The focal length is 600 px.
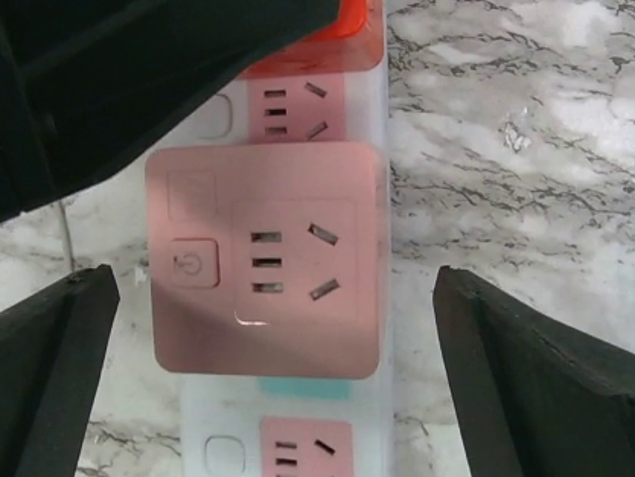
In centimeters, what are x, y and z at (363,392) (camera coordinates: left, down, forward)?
(-1.6, 5.3, 21.1)

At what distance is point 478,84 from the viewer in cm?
21.8

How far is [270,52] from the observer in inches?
4.93

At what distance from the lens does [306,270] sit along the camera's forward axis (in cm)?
14.7

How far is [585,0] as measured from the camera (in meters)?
0.208

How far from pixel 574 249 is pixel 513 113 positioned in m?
0.054

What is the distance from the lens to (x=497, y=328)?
0.107m

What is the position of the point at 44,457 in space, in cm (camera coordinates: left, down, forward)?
(5.2, 4.2, 11.2)

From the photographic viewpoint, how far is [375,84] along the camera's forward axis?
0.197 meters

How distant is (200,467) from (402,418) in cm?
8.1

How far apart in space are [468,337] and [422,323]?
0.110 m

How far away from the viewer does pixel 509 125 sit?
0.219 metres

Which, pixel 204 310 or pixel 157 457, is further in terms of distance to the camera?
pixel 157 457

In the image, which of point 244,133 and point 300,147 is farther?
point 244,133

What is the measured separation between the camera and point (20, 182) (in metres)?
0.086

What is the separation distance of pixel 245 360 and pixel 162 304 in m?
0.026

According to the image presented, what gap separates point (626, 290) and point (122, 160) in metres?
0.189

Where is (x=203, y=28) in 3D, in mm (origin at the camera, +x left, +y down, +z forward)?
(21, -39, 108)

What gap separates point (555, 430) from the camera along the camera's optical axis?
0.085 metres

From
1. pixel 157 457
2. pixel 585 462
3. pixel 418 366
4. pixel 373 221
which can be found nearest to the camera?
pixel 585 462

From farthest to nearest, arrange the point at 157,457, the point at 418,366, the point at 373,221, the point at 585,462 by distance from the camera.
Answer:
1. the point at 157,457
2. the point at 418,366
3. the point at 373,221
4. the point at 585,462

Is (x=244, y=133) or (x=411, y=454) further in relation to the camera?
(x=411, y=454)
